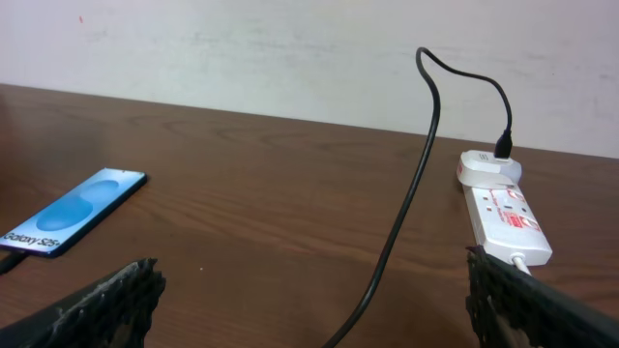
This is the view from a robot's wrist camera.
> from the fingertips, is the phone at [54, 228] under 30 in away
yep
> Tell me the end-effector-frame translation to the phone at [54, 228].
left: 10.8 in, then down: 4.9 in, then forward: 8.2 in
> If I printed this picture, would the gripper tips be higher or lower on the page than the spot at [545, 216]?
lower
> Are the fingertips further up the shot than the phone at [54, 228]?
nope
